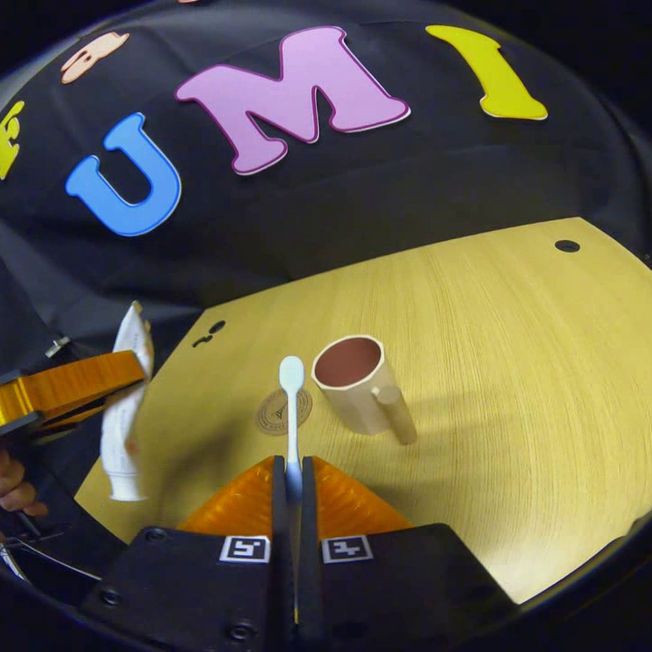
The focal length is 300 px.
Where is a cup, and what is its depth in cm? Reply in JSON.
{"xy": [350, 354], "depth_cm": 31.7}
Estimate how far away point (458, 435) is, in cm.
24.4
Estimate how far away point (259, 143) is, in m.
0.44
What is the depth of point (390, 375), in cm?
26.7
